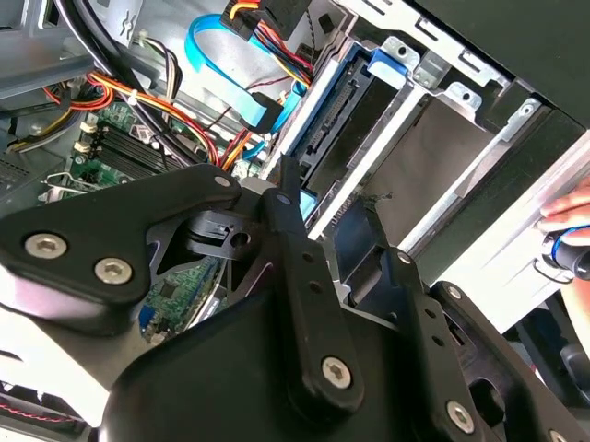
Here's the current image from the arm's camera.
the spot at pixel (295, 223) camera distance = 10.5 cm.
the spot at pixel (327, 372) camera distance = 6.2 cm.
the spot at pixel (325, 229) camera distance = 25.6 cm.
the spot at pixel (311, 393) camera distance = 5.8 cm.
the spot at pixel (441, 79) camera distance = 16.0 cm.
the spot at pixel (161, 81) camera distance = 31.2 cm.
